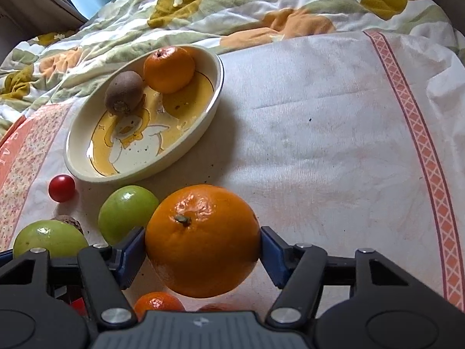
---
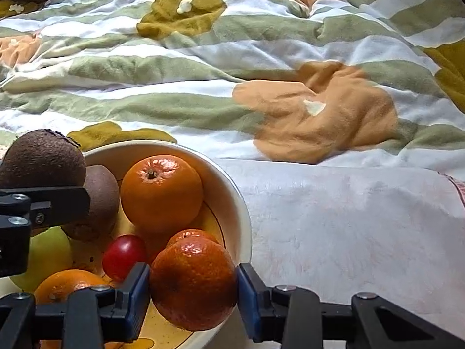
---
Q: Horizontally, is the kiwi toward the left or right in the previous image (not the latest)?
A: Left.
